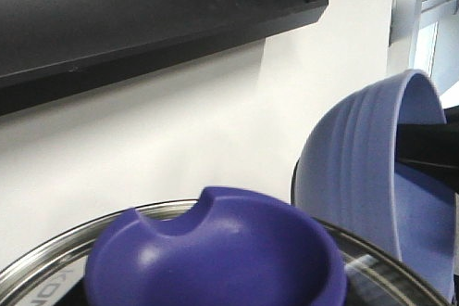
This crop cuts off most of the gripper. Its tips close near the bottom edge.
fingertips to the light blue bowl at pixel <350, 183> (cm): 14.6
